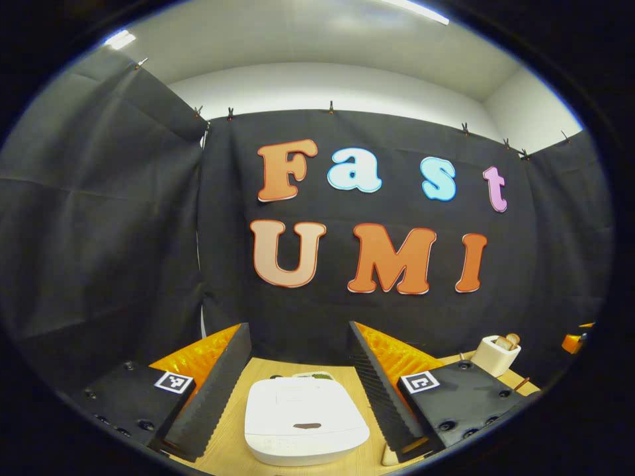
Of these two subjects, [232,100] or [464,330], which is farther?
[232,100]

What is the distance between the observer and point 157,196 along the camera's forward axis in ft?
2.107

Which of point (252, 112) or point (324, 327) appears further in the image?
point (252, 112)

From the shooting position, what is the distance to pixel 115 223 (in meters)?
0.435

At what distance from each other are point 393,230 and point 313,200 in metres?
0.373

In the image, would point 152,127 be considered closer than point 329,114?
Yes

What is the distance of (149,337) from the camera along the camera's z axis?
517 millimetres

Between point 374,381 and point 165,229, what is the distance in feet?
2.938

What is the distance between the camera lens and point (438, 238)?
0.827 meters

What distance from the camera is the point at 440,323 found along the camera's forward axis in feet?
2.600

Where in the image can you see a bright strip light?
[413,10]

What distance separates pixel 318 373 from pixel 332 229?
665 millimetres

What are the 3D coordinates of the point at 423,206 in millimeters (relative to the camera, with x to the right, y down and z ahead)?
(470, -157, 848)

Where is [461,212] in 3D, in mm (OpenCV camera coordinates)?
(683, -136, 827)

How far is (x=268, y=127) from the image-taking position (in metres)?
0.949

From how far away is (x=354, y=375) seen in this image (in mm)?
658

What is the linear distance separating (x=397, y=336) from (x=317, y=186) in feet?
2.761

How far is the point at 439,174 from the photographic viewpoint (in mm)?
853
